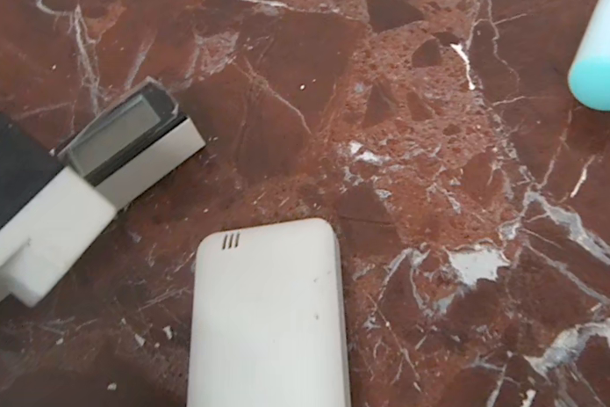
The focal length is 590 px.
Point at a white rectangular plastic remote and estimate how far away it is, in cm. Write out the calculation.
Pixel: (266, 357)
Opposite edges: (188, 387), (349, 395)
Size in pixels = √((349 - 188)² + (395 - 387)²) = 161 px
Real size ≈ 5.5 cm
Depth = focal length · real size / size in pixels = 590 · 5.5 / 161 = 20.2 cm
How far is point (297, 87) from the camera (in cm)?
28.2
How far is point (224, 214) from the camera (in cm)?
25.2
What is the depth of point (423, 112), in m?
0.263
